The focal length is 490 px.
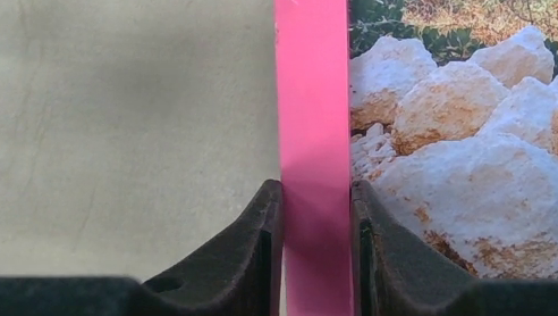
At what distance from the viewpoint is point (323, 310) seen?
0.151 metres

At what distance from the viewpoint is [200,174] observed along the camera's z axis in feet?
0.672

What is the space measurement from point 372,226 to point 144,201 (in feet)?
0.445

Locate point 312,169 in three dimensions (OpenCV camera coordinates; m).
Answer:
(0.010, 0.003, 0.142)

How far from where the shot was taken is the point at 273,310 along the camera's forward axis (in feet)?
0.371

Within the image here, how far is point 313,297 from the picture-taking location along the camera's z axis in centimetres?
15.0

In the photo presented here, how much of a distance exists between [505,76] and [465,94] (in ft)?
0.043

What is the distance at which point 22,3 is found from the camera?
8.47 inches

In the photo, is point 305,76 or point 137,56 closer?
point 305,76

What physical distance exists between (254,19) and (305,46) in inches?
2.20

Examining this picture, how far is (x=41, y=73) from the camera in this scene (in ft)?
0.718

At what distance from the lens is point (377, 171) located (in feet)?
0.503

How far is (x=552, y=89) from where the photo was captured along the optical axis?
14.1cm

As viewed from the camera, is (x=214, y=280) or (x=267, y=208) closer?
(x=214, y=280)

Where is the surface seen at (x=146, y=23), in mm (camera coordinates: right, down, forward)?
(-52, -54, 199)

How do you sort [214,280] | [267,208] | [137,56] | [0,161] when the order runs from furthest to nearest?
1. [0,161]
2. [137,56]
3. [267,208]
4. [214,280]

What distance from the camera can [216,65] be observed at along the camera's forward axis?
193 millimetres

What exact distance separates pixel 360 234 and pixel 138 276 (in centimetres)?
13.8

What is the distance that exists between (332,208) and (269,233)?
0.042m

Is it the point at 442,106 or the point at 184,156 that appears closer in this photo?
the point at 442,106

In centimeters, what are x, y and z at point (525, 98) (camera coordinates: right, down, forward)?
(7.5, -1.8, 14.3)

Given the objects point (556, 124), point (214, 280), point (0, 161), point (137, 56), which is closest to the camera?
point (214, 280)
